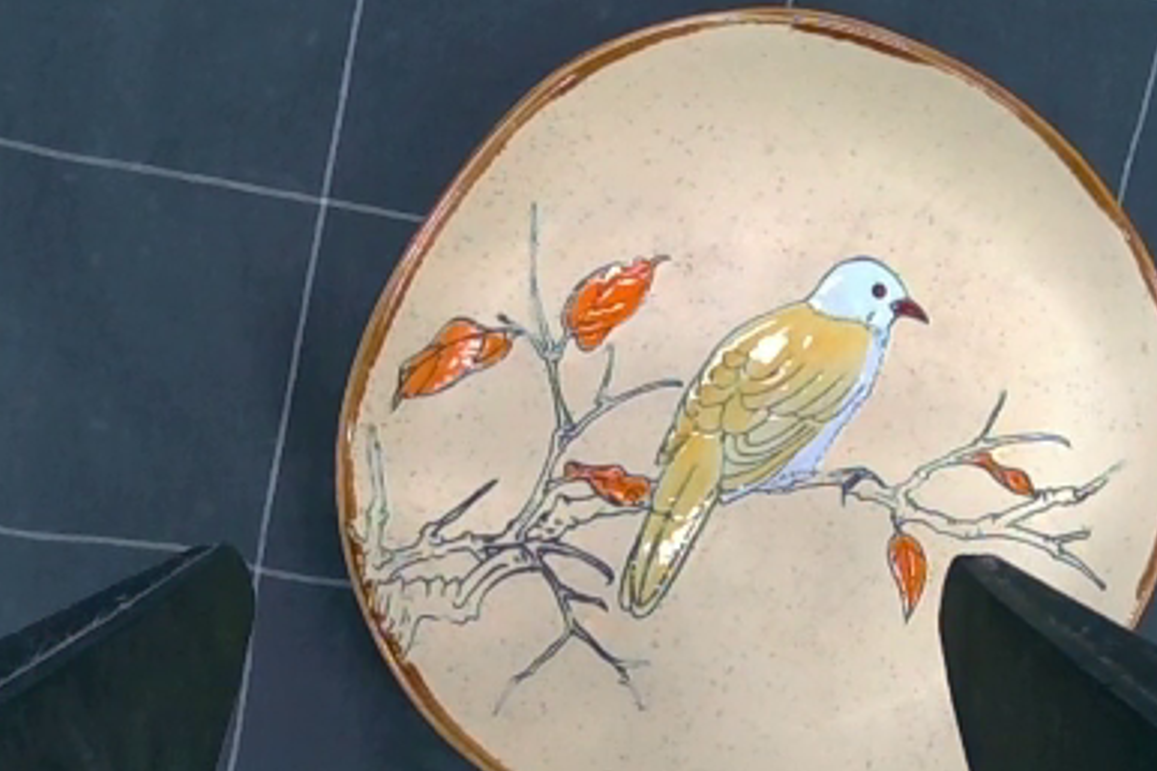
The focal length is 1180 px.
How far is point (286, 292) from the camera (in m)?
0.274
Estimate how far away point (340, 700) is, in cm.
28.4
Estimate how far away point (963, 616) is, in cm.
14.2
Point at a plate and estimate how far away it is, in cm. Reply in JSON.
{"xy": [756, 439], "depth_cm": 28.5}
